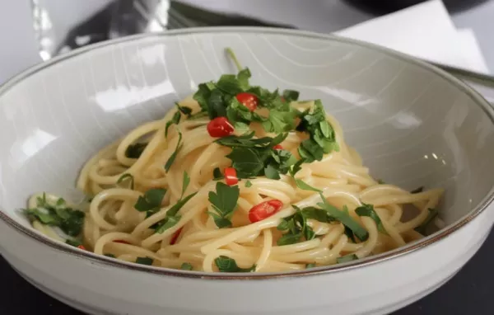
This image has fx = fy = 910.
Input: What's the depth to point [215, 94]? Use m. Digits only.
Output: 0.392
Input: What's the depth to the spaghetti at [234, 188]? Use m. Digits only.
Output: 0.340
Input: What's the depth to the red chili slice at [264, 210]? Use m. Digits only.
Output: 0.346
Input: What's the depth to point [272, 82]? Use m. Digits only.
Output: 0.452
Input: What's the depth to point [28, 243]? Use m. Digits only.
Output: 0.294
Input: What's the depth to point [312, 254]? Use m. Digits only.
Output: 0.340
